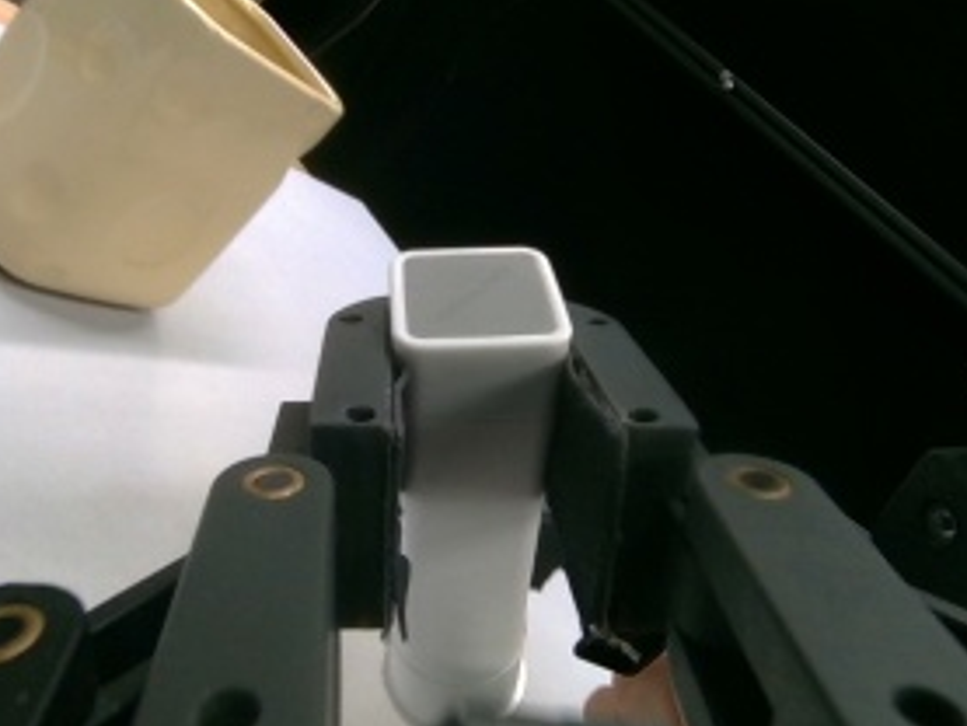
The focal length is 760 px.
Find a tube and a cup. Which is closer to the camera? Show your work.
Tube: pixel (480, 375), depth ≈ 9.0 cm
Cup: pixel (123, 130), depth ≈ 22.2 cm
Comparison: 9.0 < 22.2
Closer to the camera: tube
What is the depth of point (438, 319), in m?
0.10
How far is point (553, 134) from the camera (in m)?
1.41
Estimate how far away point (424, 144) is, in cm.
156.9
